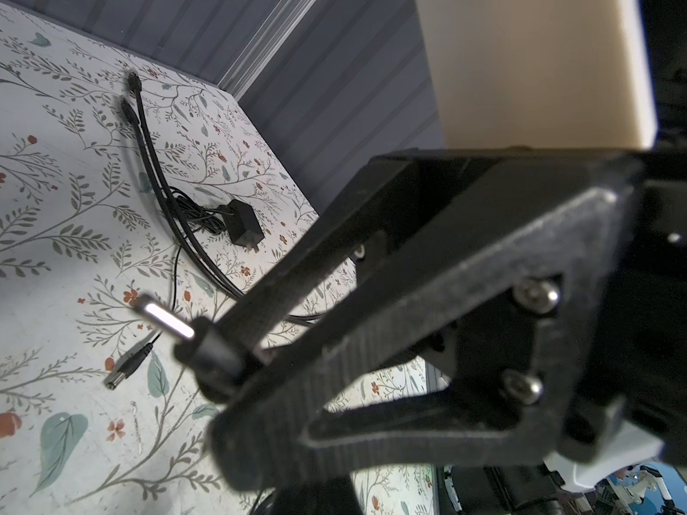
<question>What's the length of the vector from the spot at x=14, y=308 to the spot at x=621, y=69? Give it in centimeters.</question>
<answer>26.5 centimeters</answer>
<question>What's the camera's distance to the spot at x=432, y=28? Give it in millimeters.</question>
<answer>86 millimeters</answer>
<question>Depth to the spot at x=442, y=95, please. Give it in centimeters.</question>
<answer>9.6 centimeters</answer>
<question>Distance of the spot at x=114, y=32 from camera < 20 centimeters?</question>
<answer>No</answer>
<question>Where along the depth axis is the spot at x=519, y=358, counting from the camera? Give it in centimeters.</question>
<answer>6.9 centimeters</answer>
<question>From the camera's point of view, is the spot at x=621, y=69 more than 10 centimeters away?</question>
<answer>No</answer>
